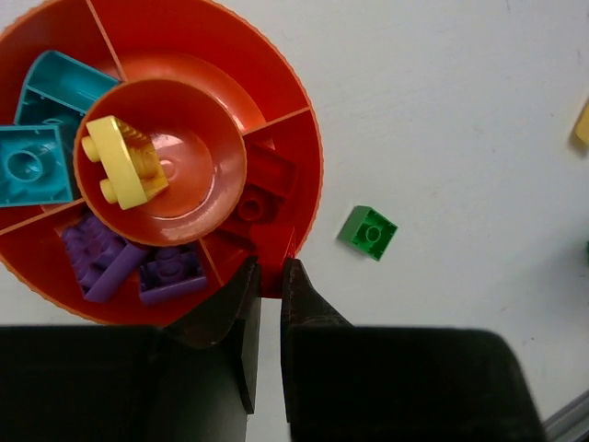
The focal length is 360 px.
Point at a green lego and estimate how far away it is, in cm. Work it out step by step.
Pixel: (366, 230)
Endpoints: (347, 219), (388, 243)
Span in pixels = √((388 - 347)² + (243 - 219)²) = 48 px
Real span ≈ 3.8 cm
Distance = focal length × real span / span in pixels = 360 × 3.8 / 48 = 28.5 cm
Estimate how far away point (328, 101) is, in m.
0.28
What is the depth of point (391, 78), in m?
0.29
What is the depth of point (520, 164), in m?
0.35
